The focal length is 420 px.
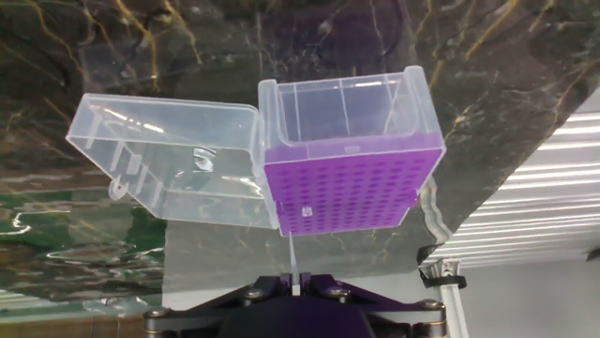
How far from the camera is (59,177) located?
282 mm

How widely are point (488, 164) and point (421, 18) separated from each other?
0.186m

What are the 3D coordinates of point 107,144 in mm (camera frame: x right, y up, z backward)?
(-104, 11, -226)

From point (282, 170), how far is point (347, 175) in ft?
0.109

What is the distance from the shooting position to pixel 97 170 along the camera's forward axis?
27.7 centimetres

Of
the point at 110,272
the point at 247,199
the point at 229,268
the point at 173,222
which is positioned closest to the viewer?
the point at 247,199

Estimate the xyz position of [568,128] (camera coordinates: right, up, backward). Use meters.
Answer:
(0.175, 0.024, -0.281)

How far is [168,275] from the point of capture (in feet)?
1.960

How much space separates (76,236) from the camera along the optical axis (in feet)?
1.311

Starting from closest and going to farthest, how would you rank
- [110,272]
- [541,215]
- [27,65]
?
[27,65] → [541,215] → [110,272]

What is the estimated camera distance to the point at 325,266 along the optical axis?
63.3 centimetres

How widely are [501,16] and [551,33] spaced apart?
3.1cm

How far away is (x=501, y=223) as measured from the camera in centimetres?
49.8

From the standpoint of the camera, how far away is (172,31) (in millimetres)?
170

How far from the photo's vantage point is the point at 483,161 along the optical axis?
1.050ft

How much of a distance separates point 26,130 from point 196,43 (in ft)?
0.386

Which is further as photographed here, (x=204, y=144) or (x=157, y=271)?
(x=157, y=271)

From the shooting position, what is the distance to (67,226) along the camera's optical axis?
372mm

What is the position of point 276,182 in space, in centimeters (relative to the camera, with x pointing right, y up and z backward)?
(-1.3, -0.8, -20.4)

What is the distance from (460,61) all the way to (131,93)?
0.159 meters

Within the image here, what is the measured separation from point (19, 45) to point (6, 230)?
26.5 cm
